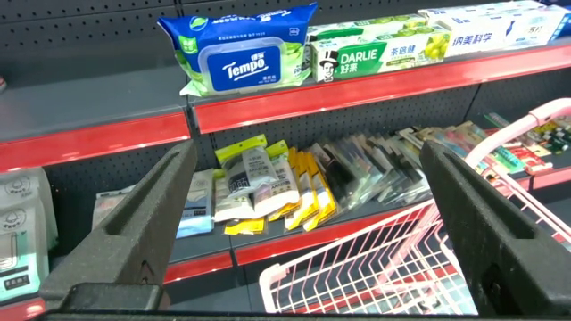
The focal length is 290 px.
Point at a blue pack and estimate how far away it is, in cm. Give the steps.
Location: (238, 53)
Edge pixels: (177, 57), (304, 45)
Apparent size = sqrt((304 - 177)^2 + (57 - 45)^2) = 128 px
Real size: about 16.9 cm
Distance from the camera = focal length * real size / apparent size = 290 * 16.9 / 128 = 38.3 cm
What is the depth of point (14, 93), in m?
0.459
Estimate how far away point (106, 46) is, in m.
0.576
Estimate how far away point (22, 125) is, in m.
0.397
